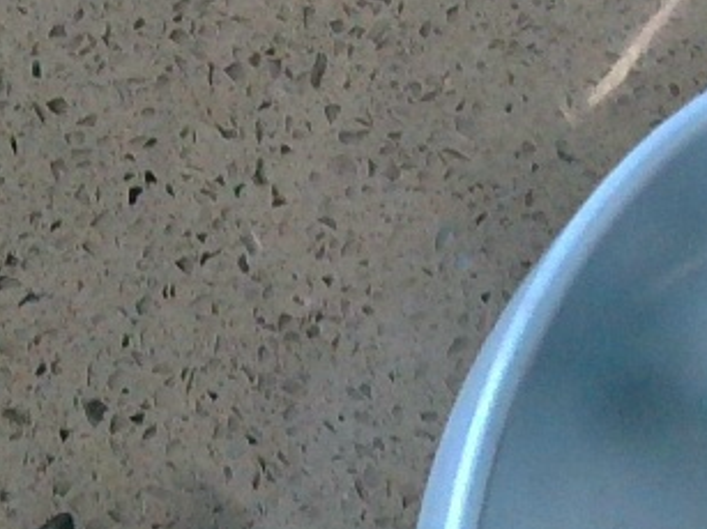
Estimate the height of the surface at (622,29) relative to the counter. approx. 0.000 m
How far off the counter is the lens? approx. 0.126 m
